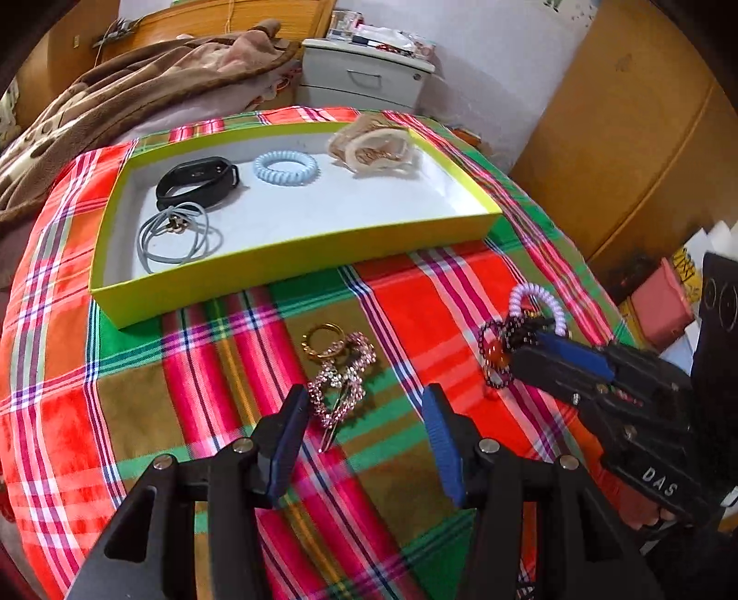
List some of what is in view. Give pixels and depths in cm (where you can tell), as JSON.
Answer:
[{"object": "grey cord", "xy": [178, 238]}, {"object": "blue coil tie", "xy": [286, 169]}, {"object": "black band", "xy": [196, 180]}, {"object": "yellow-green box", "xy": [295, 273], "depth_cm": 15.2}, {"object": "pink rhinestone clip", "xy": [342, 383], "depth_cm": 13.1}, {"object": "plaid cloth", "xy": [414, 300], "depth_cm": 16.5}]

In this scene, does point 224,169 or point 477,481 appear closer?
point 477,481

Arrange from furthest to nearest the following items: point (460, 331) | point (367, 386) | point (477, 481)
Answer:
point (460, 331) > point (367, 386) > point (477, 481)

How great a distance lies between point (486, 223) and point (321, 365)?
164 millimetres

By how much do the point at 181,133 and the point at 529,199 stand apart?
0.439m

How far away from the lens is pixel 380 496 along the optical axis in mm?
106

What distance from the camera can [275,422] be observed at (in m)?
0.090

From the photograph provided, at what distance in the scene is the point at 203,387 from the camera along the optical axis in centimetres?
11.1

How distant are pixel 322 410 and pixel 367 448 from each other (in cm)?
2.7

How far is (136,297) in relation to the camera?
0.336 ft

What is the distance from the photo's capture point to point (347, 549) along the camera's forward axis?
0.297 feet

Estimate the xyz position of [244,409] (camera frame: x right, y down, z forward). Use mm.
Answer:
(-53, 41, 114)

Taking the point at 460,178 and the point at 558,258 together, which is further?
the point at 558,258

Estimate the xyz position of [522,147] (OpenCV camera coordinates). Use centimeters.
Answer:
(79.0, -84.8, 107.1)

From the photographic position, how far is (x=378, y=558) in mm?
90

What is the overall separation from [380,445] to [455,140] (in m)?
0.422

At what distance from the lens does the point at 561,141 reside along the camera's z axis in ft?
2.511

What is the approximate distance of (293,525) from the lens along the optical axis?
0.092m
